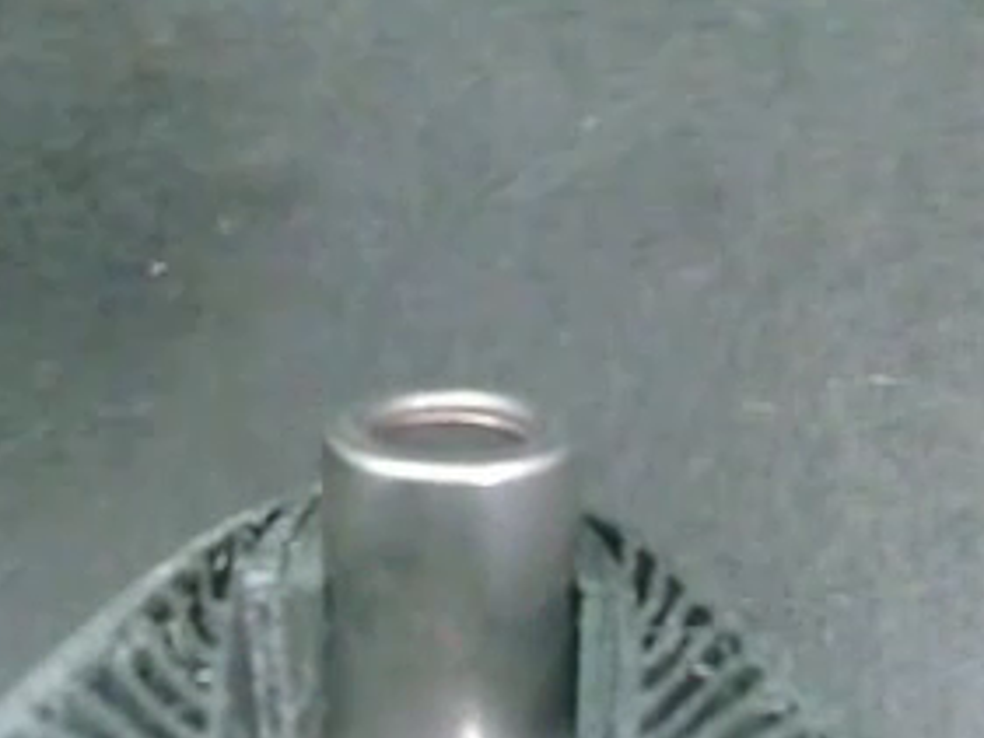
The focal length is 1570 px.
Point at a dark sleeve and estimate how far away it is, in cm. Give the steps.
Location: (446, 690)
Edge pixels: (323, 657), (576, 657)
Apparent size = 576 - 323 = 253 px
Real size ~ 1.9 cm
Depth = focal length * real size / apparent size = 1570 * 1.9 / 253 = 11.8 cm
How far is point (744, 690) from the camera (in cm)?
10.6
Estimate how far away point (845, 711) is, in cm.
20.3
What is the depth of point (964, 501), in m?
0.20
